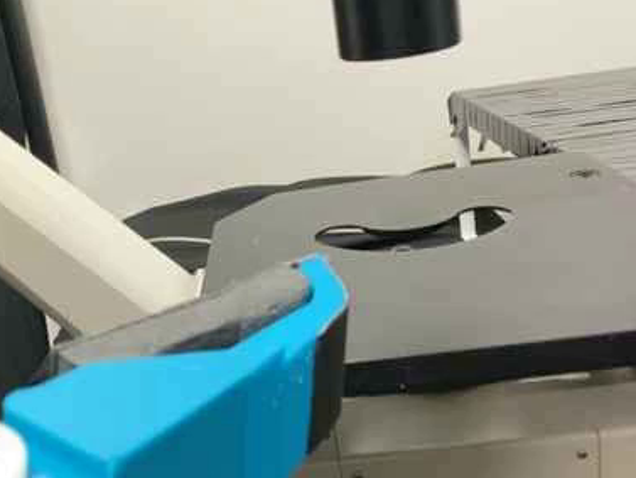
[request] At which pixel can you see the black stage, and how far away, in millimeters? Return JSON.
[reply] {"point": [538, 264], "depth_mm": 277}
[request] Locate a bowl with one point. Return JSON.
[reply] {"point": null}
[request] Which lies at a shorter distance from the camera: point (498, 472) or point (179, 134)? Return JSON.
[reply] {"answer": "point (498, 472)"}
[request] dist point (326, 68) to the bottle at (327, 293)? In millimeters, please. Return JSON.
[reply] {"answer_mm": null}
